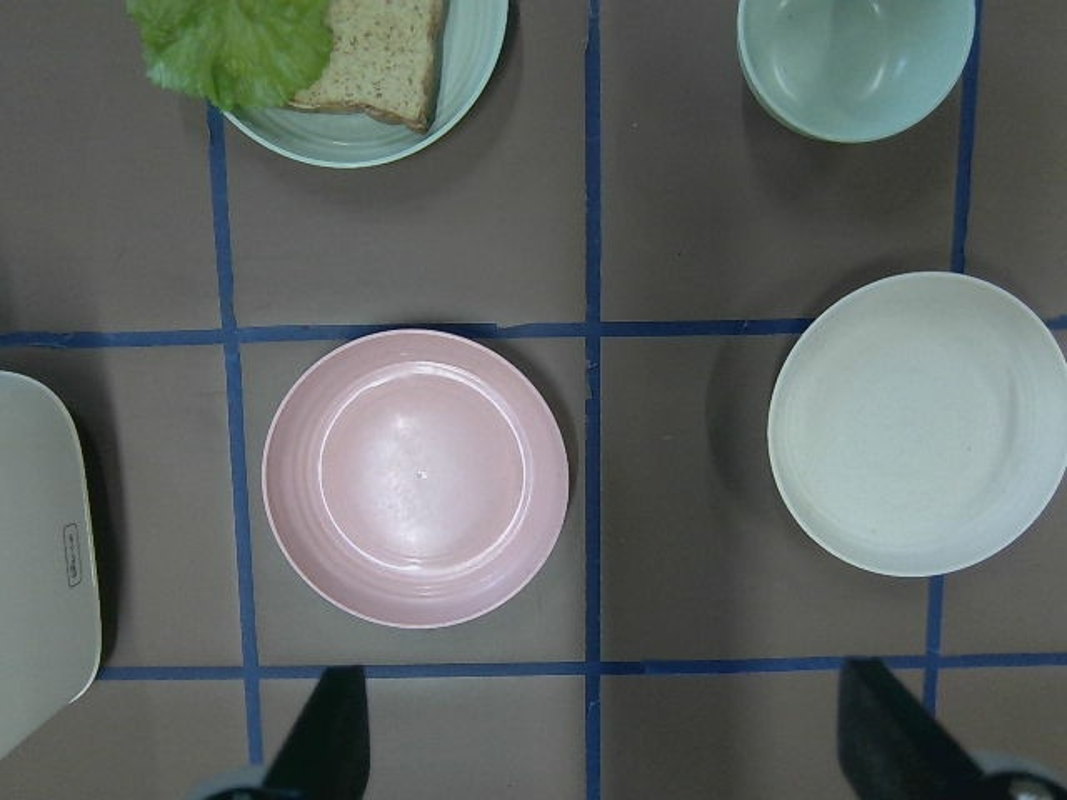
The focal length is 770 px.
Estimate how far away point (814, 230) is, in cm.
51.2
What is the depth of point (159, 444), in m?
0.532
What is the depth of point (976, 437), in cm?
52.3
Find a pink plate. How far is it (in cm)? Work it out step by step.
Position in the image: (417, 457)
Opposite edges: (262, 479), (567, 479)
Apparent size = 567 - 262 = 305 px
True size ≈ 20.7 cm
Depth = focal length × true size / apparent size = 770 × 20.7 / 305 = 52.3 cm
